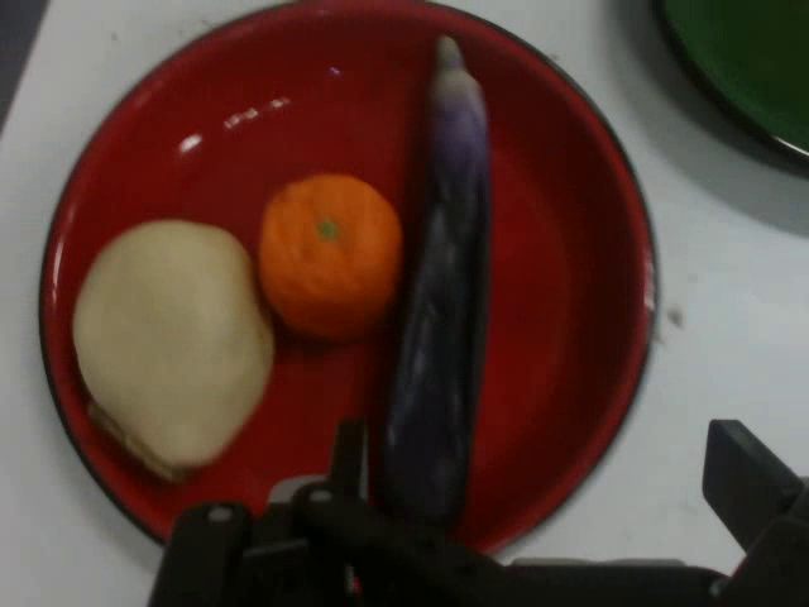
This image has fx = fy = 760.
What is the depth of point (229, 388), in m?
0.285
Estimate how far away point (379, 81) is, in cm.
35.3
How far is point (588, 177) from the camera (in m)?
0.323
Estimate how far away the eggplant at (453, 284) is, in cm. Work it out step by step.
True size: about 3.2 cm
Edge pixels: (410, 278), (487, 290)
Apparent size = sqrt((487 - 410)^2 + (290 - 278)^2) = 78 px
Distance from the camera = focal length * true size / apparent size = 760 * 3.2 / 78 = 31.2 cm
